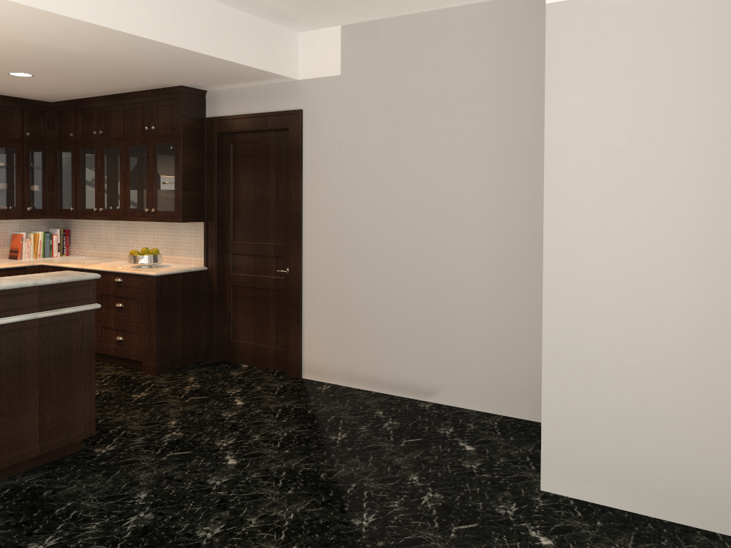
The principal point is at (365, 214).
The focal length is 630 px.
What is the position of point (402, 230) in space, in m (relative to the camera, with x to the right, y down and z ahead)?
(0.29, 0.12, 4.95)

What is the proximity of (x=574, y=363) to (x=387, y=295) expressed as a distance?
1984 mm

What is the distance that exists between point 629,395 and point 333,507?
1.59m

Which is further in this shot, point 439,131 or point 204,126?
point 204,126

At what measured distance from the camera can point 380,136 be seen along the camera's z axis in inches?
199

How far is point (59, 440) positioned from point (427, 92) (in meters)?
3.39

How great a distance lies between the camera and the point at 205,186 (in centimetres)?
601

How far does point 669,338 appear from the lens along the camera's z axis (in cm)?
304

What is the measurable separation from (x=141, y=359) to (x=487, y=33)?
4046 millimetres

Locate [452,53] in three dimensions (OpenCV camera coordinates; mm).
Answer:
(653, -1200, 4708)

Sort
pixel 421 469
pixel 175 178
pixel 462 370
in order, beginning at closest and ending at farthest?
pixel 421 469 → pixel 462 370 → pixel 175 178

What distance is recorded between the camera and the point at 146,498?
129 inches

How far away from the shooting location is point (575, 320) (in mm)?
3270

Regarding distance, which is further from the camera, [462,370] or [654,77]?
[462,370]

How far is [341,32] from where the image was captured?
5.22 meters

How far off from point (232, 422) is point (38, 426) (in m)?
1.25

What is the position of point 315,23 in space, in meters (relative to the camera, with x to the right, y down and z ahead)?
(-0.41, -1.56, 5.15)

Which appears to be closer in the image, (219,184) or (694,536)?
(694,536)

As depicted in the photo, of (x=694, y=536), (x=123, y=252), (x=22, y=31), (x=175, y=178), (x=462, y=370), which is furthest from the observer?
(x=123, y=252)

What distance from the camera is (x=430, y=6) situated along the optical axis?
185 inches

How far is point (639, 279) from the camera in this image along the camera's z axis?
311 cm

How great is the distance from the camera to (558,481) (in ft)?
10.9

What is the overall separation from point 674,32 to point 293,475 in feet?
9.99
